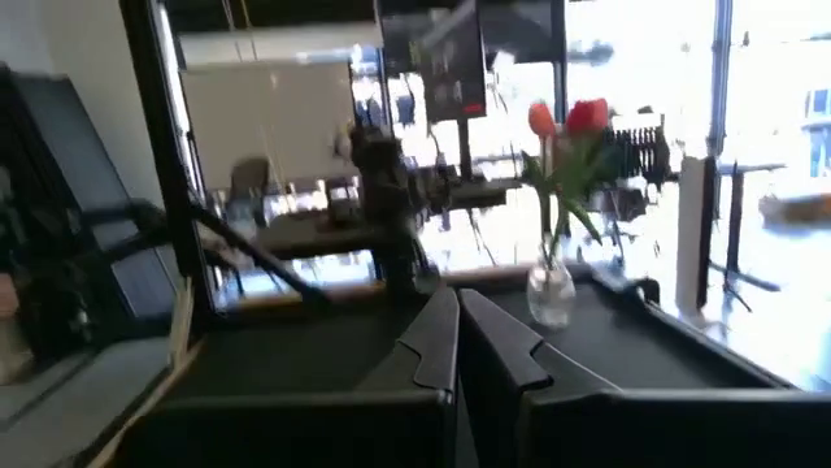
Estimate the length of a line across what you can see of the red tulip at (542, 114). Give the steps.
Physical size ≈ 4.4 cm
Opposite edges: (542, 103), (542, 137)
Size in the image = 137 - 103 = 34 px
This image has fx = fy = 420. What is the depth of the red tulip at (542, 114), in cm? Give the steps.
Distance from the camera = focal length * physical size / size in the image = 420 * 4.4 / 34 = 54.4 cm
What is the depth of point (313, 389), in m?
0.545
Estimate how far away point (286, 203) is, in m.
3.124
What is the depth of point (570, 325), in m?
0.660
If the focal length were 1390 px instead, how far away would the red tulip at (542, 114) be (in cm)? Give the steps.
Distance from the camera = focal length * physical size / size in the image = 1390 * 4.4 / 34 = 179.9 cm
